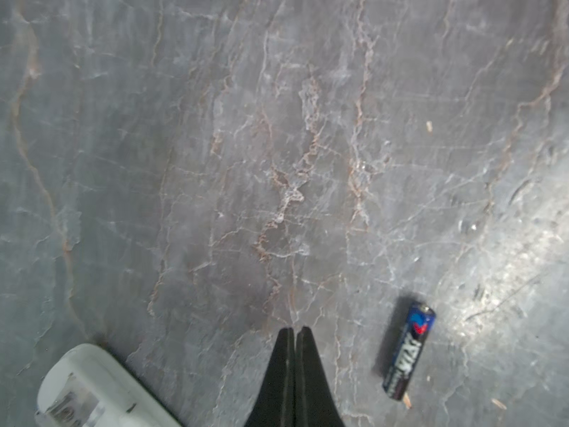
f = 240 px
* **viewer distance to the table @ [280, 148] (mm):** 113
* **straight-line distance the spot at pixel [183, 228] to the spot at pixel [440, 141] (mm):** 130
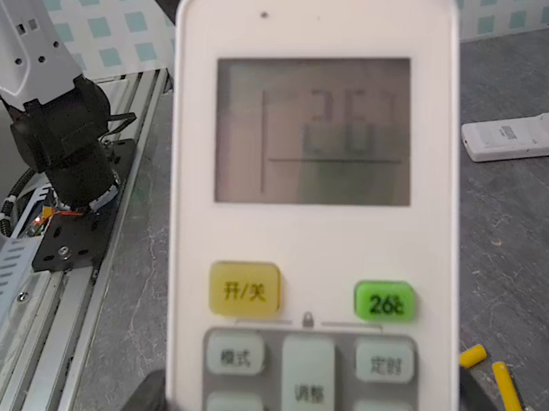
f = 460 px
* **viewer distance to the remote @ [314, 239] (mm):** 85
* **straight-line distance the remote @ [314, 239] to the spot at pixel [539, 321] (mm):** 350
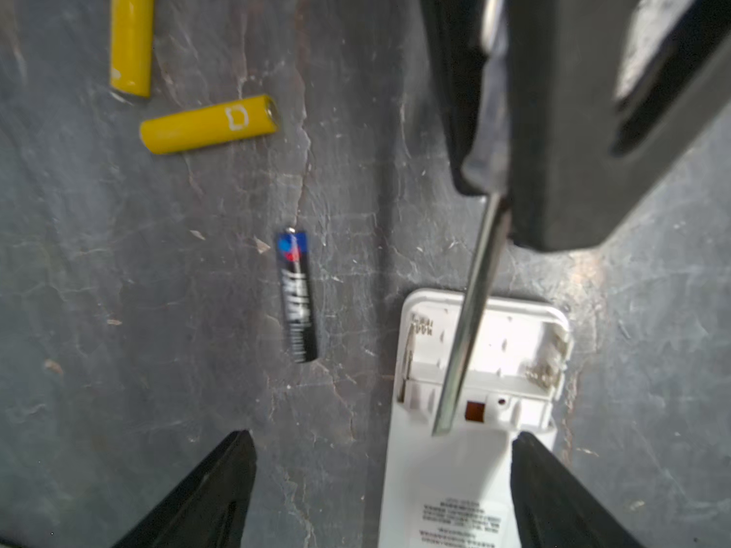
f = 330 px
* **viewer distance to the white remote @ [457, 489] (mm):** 112
* **straight-line distance the grey floor @ [55, 286] to the yellow battery @ [208, 124] (mm):** 97
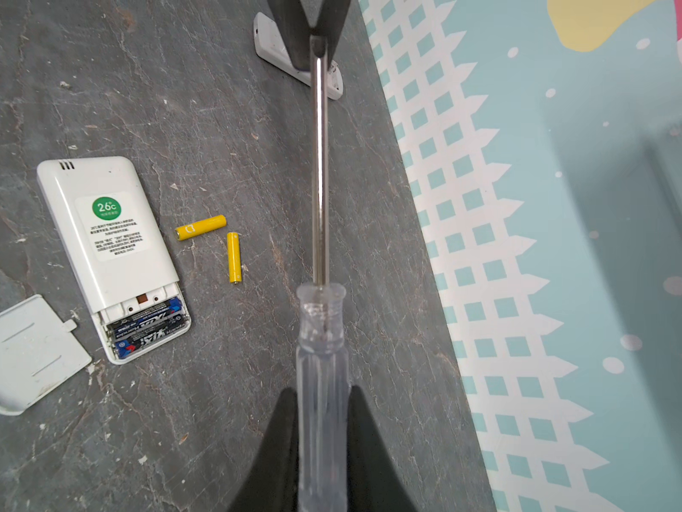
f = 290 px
* **viewer distance to the remote @ [107, 230] (mm):** 180
* **straight-line distance the remote @ [107, 230] to the table @ [54, 66] (mm):** 125
